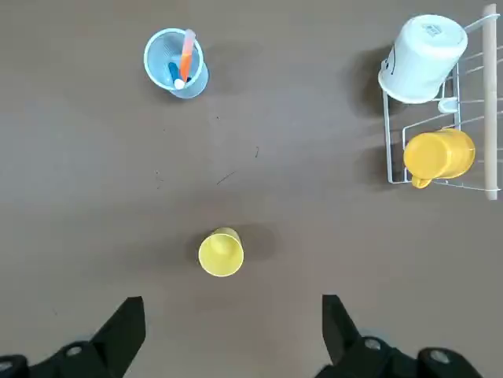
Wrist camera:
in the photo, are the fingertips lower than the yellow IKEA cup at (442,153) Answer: yes
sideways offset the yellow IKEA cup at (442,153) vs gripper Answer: 10.5 inches to the right
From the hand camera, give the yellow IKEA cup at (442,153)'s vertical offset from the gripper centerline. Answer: 2.9 inches up
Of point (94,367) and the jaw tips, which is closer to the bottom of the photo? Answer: point (94,367)
